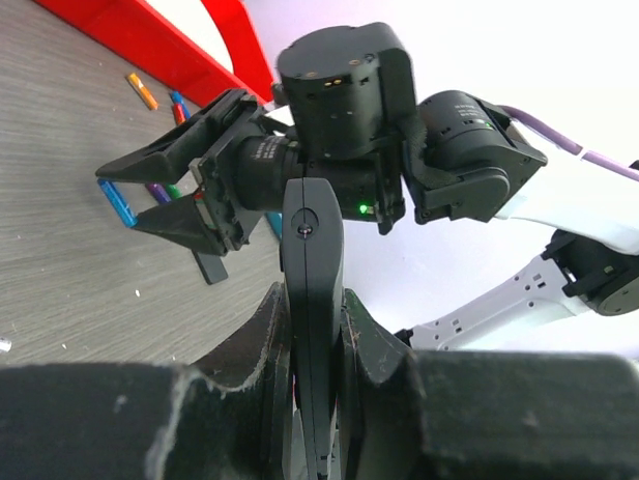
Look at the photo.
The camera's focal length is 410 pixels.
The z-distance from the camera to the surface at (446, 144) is 24.8 cm.
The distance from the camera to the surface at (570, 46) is 71.0 cm.
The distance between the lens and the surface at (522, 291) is 43.1 cm.
